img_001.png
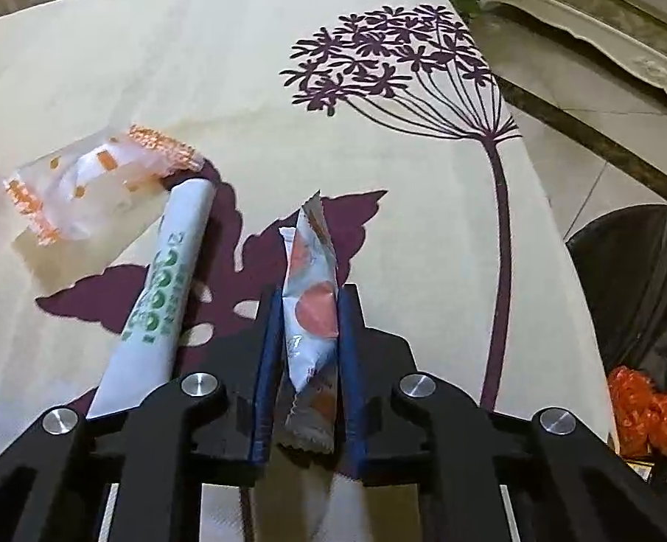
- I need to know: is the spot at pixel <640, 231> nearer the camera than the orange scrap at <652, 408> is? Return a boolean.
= false
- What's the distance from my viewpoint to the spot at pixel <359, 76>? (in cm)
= 20.5
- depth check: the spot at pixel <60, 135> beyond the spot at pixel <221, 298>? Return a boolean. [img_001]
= true
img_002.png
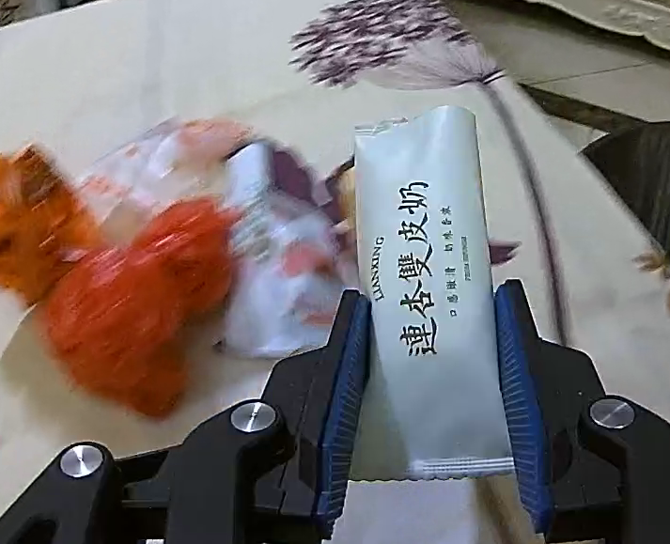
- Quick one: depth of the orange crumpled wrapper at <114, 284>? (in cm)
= 16.4
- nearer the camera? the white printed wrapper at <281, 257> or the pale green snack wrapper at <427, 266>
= pale green snack wrapper
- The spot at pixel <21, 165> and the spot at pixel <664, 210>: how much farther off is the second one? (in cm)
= 20.8
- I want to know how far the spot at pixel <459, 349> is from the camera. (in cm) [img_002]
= 11.3
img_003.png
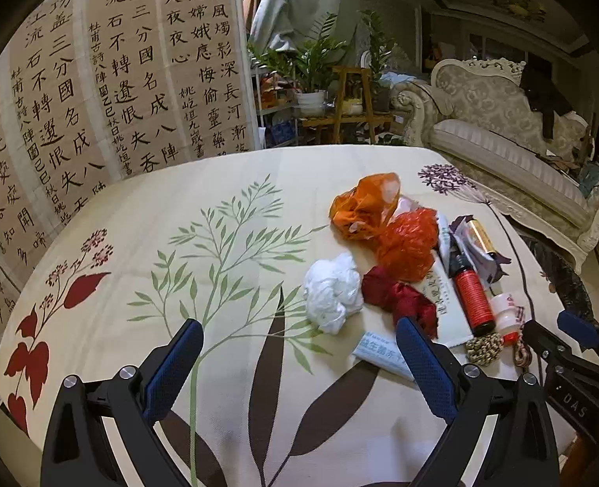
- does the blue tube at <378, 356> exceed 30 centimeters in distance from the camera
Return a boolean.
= false
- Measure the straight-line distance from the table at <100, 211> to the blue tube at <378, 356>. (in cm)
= 49.4
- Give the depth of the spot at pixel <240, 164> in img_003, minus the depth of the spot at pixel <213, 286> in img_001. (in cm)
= 24.1
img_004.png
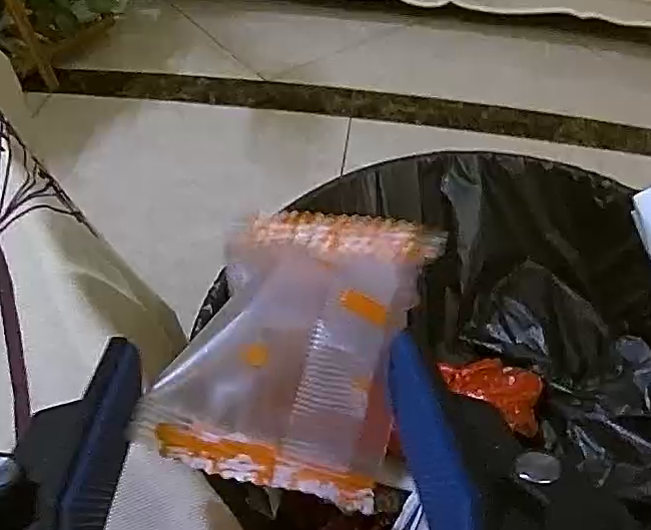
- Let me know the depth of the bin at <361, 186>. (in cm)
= 31.3
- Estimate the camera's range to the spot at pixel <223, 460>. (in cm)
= 10.7
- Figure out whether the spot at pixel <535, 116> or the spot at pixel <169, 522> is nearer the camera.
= spot at pixel <169, 522>
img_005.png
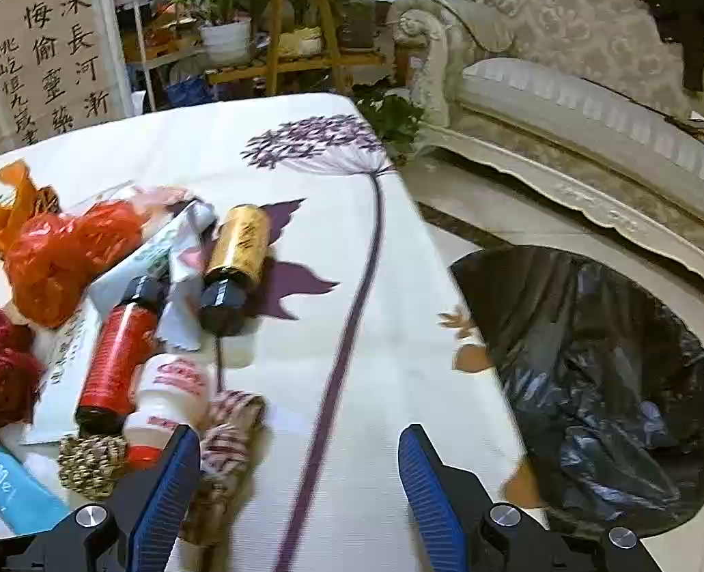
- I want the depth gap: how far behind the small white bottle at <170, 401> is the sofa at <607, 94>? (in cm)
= 111.7
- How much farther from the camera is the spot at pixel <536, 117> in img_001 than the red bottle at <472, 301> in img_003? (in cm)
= 95.9
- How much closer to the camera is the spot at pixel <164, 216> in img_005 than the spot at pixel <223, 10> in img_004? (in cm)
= 121.6
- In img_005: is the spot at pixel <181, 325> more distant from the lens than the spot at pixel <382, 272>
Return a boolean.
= false
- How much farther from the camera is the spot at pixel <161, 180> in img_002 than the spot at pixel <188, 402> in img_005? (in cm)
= 10.0
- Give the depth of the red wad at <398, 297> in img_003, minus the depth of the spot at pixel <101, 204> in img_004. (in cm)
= -88.9
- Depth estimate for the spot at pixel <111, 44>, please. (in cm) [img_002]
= 33.7
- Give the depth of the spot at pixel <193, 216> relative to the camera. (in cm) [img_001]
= 14.8
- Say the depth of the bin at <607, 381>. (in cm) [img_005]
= 32.8
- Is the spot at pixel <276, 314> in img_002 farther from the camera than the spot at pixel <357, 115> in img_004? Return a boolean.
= false
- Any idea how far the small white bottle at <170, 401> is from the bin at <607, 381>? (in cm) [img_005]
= 36.2
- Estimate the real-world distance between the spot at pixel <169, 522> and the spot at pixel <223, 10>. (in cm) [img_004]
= 152.8
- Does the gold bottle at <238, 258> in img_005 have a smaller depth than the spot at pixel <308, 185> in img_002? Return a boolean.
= true
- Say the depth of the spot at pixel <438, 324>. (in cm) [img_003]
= 14.7
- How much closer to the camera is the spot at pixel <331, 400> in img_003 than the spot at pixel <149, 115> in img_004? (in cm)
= 107.9
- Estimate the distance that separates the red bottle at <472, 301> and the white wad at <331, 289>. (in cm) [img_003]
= 11.4
